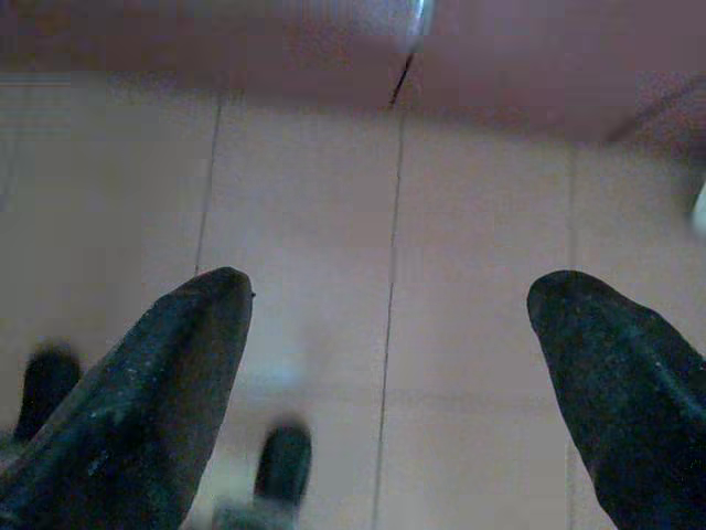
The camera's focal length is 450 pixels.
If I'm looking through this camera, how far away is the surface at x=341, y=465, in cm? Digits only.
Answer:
63.6
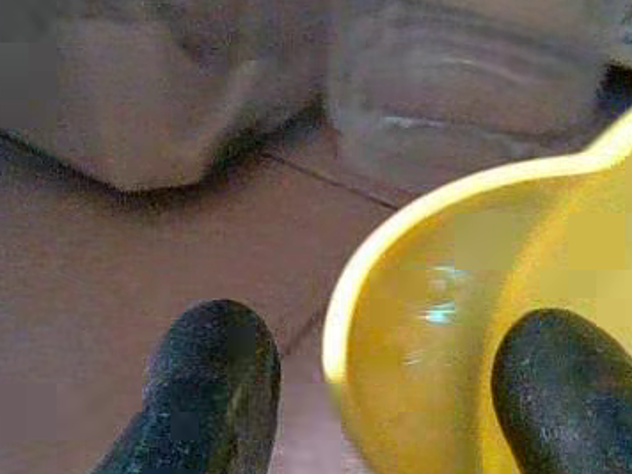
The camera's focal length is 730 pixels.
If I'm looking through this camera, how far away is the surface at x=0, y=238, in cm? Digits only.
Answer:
21.1
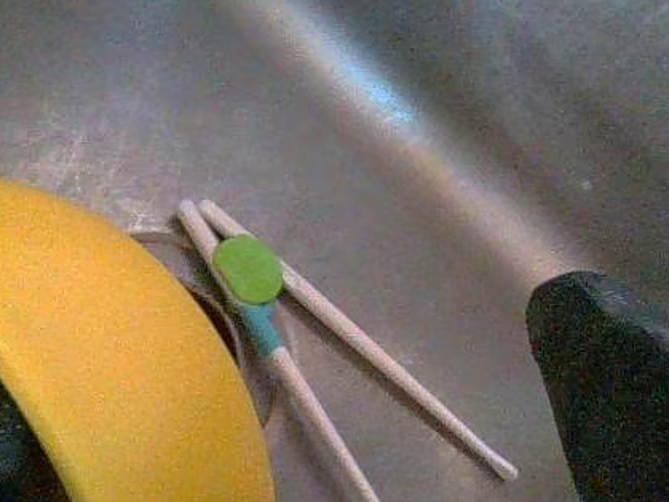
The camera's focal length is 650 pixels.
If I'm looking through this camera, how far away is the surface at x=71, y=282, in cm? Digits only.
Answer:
7.2
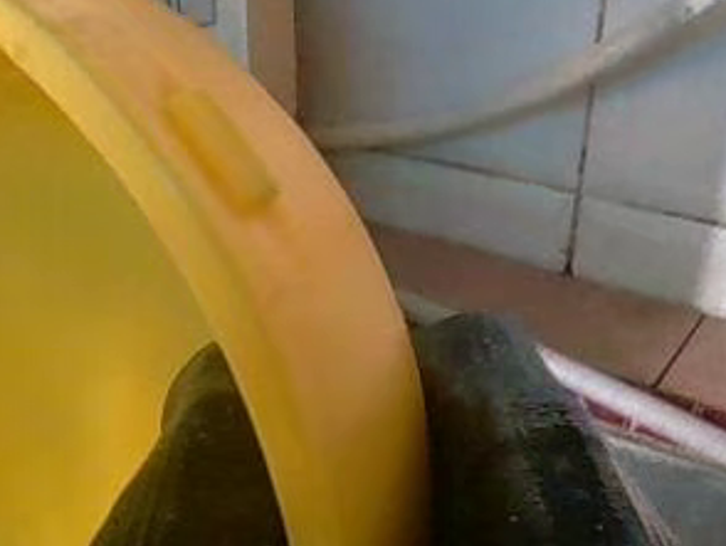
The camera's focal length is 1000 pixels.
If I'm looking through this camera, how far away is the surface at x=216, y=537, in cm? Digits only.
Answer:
6.1
